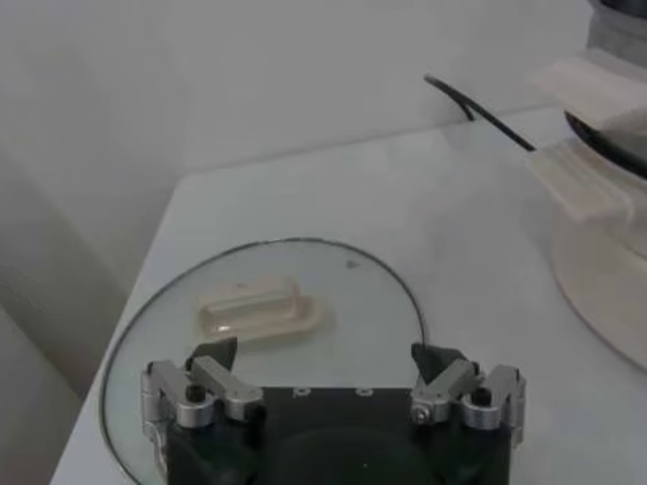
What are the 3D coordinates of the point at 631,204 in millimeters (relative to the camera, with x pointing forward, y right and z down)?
(254, 176, -21)

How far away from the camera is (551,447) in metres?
0.282

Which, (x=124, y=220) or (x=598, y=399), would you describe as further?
(x=124, y=220)

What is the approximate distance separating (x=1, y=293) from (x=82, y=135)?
384mm

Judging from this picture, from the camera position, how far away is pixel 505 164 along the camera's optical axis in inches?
21.57

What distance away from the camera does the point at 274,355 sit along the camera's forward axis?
1.186 ft

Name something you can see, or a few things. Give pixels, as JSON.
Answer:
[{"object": "glass lid", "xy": [378, 310]}]

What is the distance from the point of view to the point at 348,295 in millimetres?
403

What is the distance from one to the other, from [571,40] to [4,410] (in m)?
0.930

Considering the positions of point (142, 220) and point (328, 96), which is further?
point (142, 220)

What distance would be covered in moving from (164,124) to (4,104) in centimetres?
21.6

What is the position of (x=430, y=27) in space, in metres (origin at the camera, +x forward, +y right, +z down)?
(0.572, 0.139, -0.281)

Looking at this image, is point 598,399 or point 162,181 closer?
point 598,399

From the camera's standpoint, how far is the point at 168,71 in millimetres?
573

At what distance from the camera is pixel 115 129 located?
24.05 inches

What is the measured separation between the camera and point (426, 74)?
0.611 m

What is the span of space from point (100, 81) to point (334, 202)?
359 mm

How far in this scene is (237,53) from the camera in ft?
1.867
